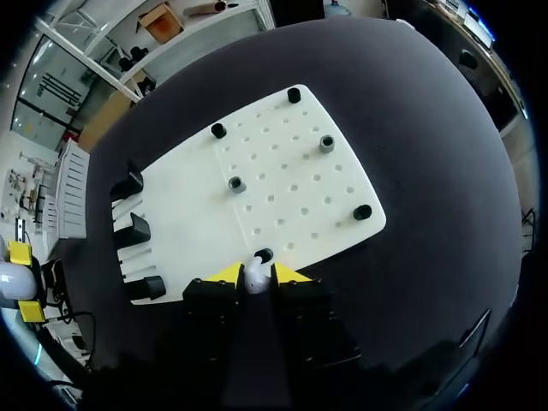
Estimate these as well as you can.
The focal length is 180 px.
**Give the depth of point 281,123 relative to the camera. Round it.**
Approx. 0.16 m.

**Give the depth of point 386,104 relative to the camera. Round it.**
Approx. 0.14 m.

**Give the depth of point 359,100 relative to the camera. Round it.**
Approx. 0.15 m.

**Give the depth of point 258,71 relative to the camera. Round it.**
Approx. 0.19 m.

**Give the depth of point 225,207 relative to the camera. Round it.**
Approx. 0.15 m.

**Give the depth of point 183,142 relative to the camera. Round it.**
Approx. 0.18 m.

